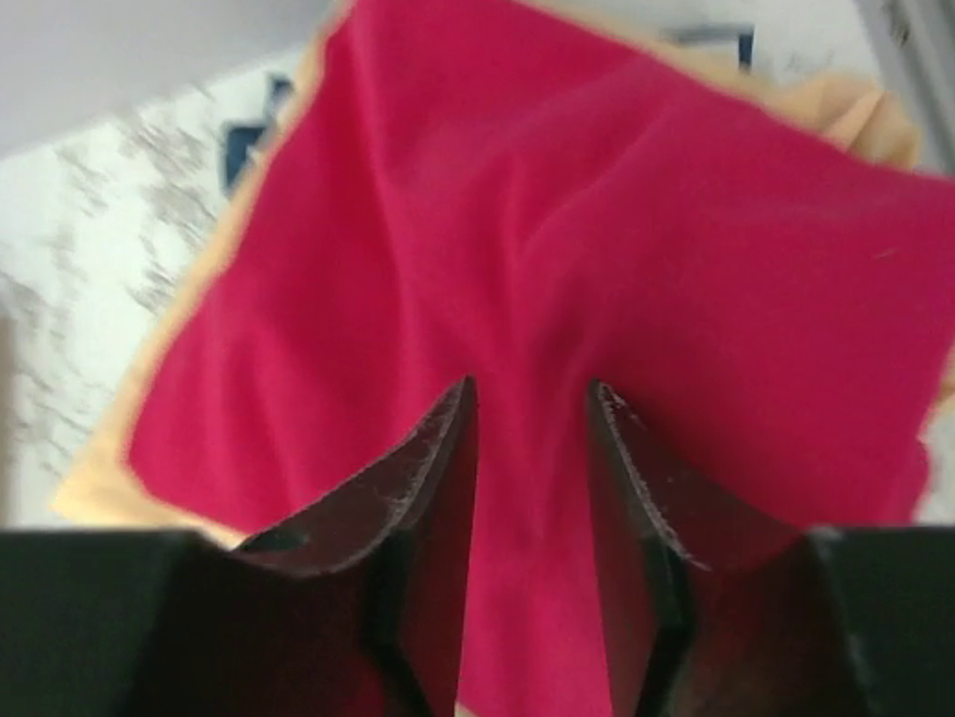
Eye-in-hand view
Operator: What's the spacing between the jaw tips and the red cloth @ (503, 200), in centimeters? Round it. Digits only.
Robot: 5
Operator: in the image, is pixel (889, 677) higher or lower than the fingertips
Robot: lower
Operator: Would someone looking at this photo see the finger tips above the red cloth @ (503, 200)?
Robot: no
